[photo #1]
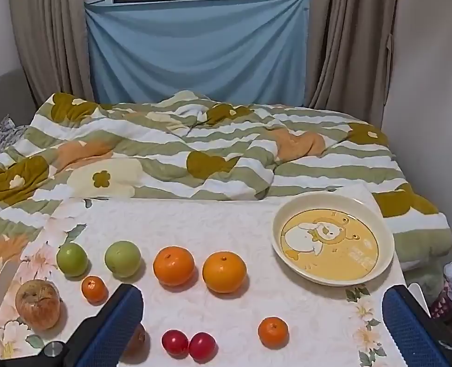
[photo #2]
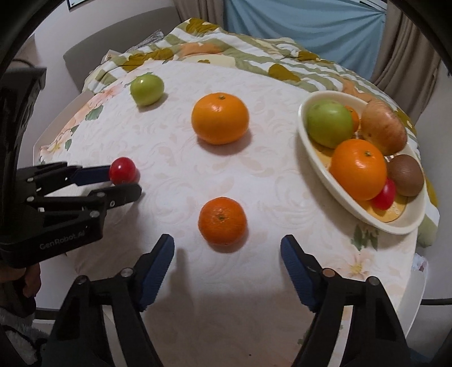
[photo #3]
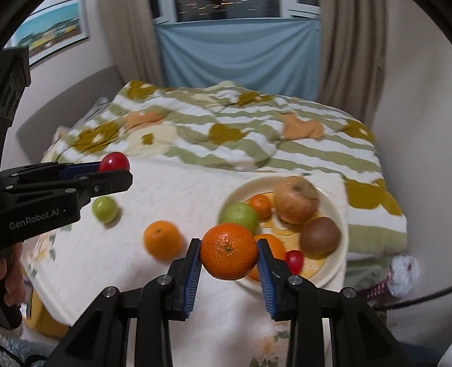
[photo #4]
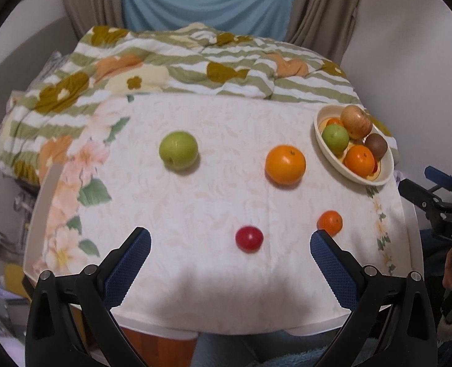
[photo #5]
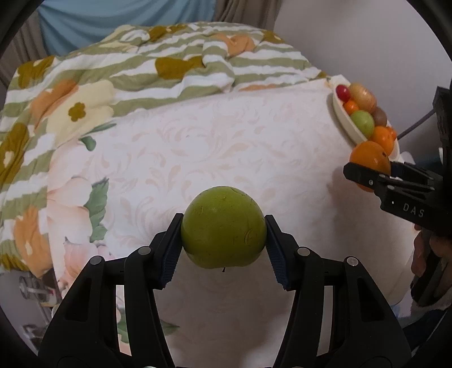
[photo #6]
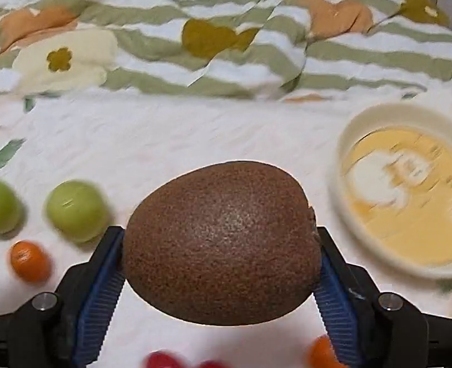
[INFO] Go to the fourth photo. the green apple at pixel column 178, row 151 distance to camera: 24 centimetres
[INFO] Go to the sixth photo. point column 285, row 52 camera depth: 66 centimetres
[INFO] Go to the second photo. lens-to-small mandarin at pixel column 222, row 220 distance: 11 centimetres
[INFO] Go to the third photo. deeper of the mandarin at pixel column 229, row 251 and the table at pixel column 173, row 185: The table
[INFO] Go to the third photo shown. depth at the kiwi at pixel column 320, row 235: 22 centimetres
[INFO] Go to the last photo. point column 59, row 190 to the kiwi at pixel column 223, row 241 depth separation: 17 centimetres
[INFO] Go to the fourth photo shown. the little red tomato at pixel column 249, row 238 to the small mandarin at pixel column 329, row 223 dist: 11 centimetres
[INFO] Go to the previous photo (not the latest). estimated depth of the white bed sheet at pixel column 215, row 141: 20 centimetres
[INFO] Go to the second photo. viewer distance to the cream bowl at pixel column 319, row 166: 12 centimetres
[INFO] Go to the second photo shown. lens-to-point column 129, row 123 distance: 21 centimetres
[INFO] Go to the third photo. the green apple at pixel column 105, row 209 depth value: 29 centimetres
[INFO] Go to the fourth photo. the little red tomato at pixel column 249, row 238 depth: 21 centimetres
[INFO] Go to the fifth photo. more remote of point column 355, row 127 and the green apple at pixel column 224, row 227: Point column 355, row 127
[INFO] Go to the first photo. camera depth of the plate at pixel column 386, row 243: 39 centimetres
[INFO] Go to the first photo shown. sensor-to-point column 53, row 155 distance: 99 centimetres
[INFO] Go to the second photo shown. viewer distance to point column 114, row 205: 12 centimetres
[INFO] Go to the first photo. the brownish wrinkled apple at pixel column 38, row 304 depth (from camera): 29 centimetres
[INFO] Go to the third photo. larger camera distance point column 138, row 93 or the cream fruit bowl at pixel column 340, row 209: Point column 138, row 93
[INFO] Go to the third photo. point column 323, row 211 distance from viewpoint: 27 centimetres
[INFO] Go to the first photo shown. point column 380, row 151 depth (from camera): 99 centimetres
